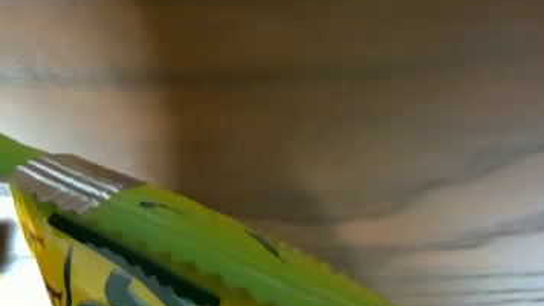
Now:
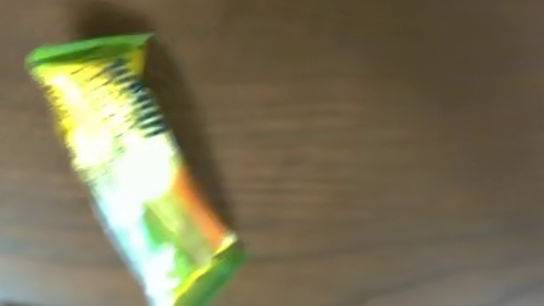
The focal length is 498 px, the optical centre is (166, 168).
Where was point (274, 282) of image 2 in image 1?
[307, 127]
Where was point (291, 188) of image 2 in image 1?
out of view
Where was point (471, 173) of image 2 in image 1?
out of view
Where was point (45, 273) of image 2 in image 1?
out of view
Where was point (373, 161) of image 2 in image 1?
out of view
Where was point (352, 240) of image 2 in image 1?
[498, 38]
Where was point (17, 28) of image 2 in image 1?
out of view
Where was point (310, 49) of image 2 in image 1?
out of view
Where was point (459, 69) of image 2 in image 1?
out of view
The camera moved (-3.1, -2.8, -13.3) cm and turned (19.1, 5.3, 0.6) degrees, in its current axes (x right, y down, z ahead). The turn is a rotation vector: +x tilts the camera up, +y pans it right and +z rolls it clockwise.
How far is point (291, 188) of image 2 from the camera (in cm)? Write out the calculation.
Match in image 1: out of view, so can't triangulate
Estimated depth ≈ 24.2 cm
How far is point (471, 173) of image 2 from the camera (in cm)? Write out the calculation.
Match in image 1: out of view, so can't triangulate
Estimated depth ≈ 25.8 cm
